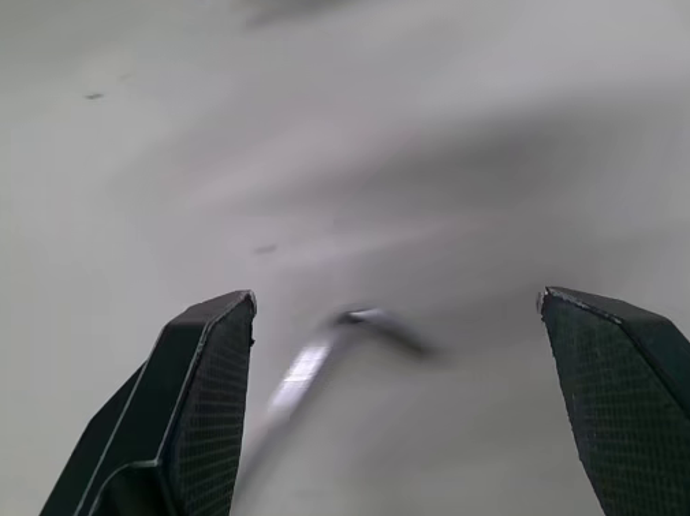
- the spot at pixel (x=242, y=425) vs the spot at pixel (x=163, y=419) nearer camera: The spot at pixel (x=163, y=419)
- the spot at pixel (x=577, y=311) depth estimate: 9 centimeters
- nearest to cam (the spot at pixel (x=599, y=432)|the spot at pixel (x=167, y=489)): The spot at pixel (x=167, y=489)
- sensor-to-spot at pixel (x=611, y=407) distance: 8 centimeters
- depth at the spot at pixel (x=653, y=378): 7 centimeters
